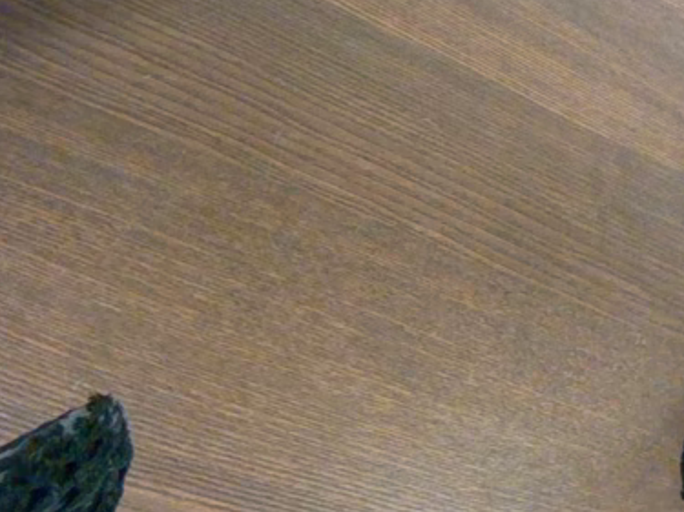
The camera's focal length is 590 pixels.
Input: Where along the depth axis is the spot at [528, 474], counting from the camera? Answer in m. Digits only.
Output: 0.282
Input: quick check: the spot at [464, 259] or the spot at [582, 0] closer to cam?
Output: spot at [464, 259]
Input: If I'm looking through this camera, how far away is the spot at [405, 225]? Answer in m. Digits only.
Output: 0.298
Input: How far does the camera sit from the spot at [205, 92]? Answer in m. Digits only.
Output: 0.293
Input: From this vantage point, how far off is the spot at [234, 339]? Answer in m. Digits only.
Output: 0.270
